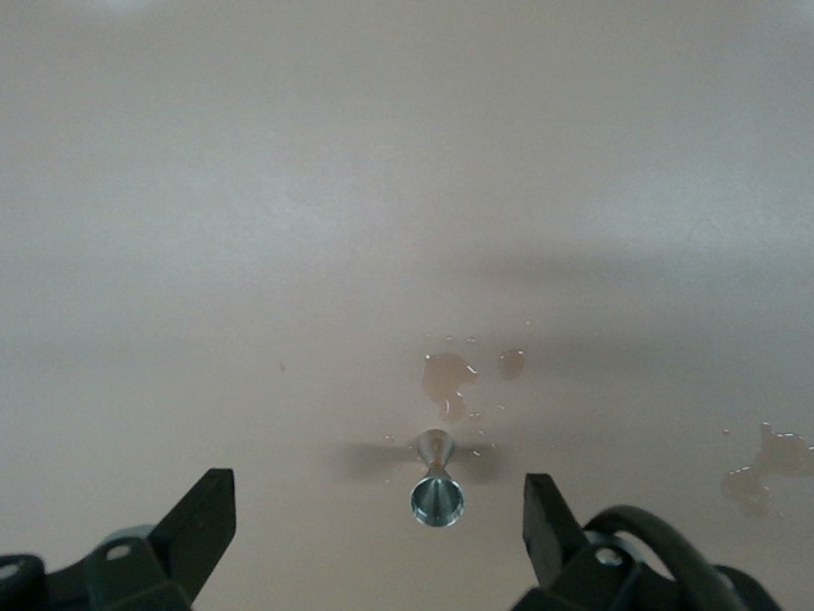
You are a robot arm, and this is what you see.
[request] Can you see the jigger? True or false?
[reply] true
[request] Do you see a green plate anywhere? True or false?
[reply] false
